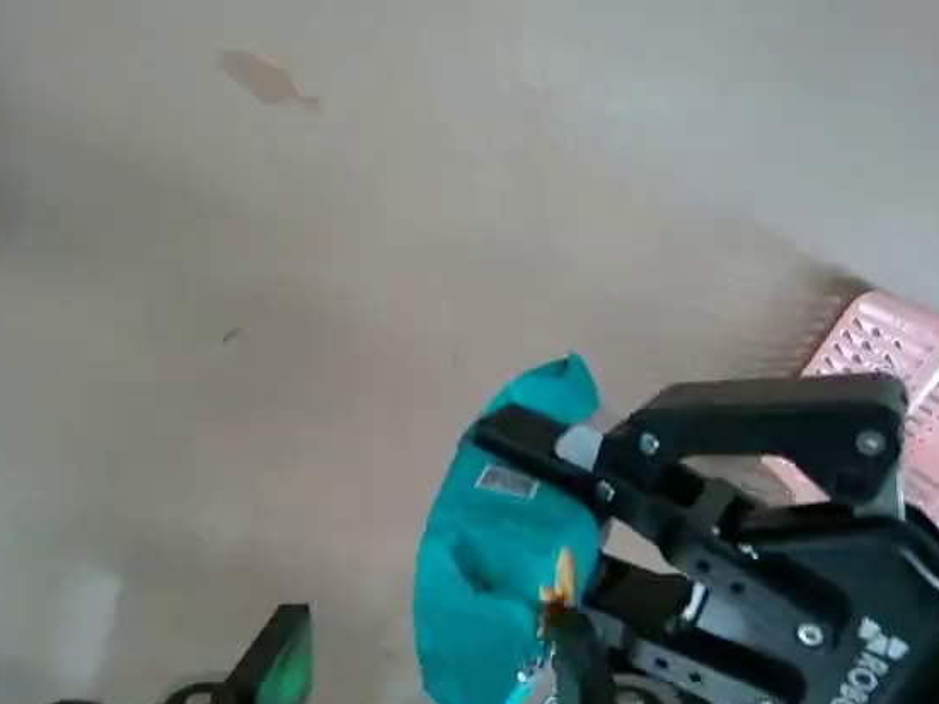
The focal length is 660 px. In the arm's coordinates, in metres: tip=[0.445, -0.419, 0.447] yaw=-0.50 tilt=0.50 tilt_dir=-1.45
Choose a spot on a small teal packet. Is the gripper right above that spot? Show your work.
Small teal packet: pixel (500, 524)
Where the gripper would land: (300, 213)
Error right in the picture ~ 0.024 m
Error up in the picture ~ 0.008 m (measured in the arm's xy plane; from this camera angle, the point appears below the landing spot)
Picture right, in the arm's axes = (cos(yaw), sin(yaw)) = (cos(-0.50), sin(-0.50)) = (0.878, -0.479)
Picture up, in the arm's axes = (-sin(yaw), cos(yaw)) = (0.479, 0.878)
Move = error right * picture right + error up * picture up = 0.024 * (0.878, -0.479) + 0.008 * (0.479, 0.878) = (0.025, -0.004) m
Target = tip + move = (0.445, -0.419) + (0.025, -0.004) = (0.470, -0.423) m
Distance to move = sqrt(0.025**2 + (-0.004)**2) = 0.025 m
Lined up (within 0.02 m)? 0.025 >= 0.02, so no
